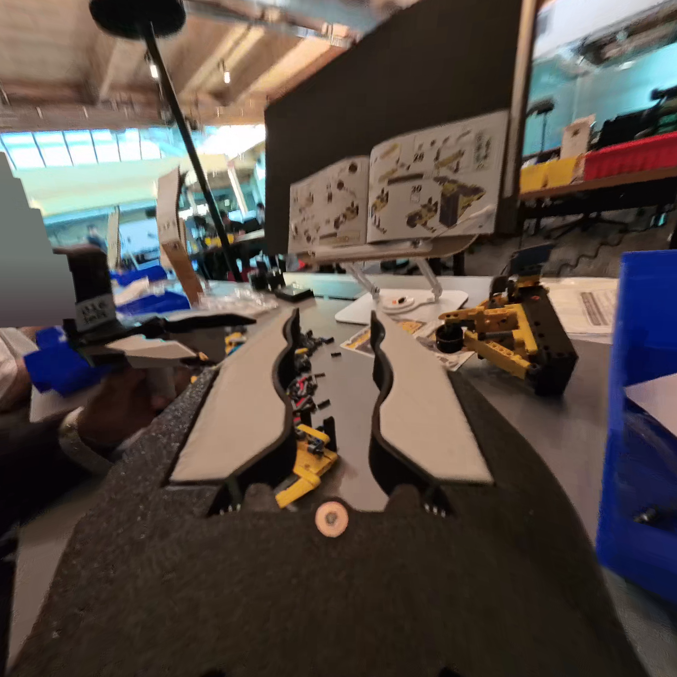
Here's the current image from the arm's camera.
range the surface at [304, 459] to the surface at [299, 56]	682.2cm
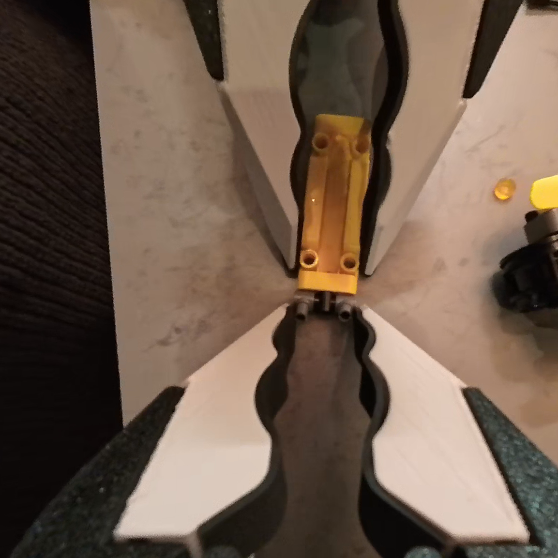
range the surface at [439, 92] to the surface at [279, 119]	4.7cm
